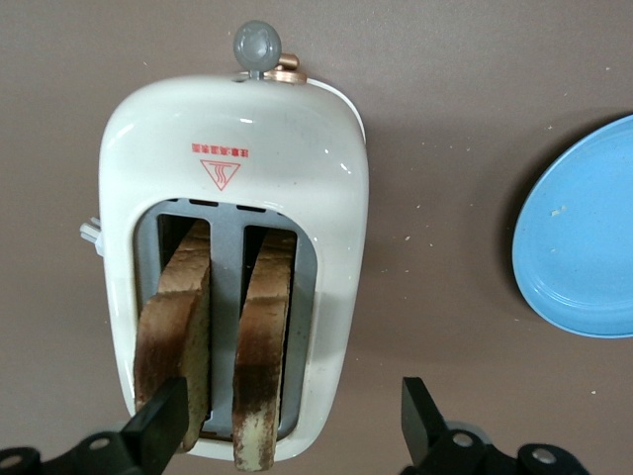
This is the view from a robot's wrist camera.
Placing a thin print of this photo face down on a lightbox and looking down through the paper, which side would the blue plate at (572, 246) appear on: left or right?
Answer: left
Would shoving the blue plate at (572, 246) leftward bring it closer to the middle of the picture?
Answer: yes
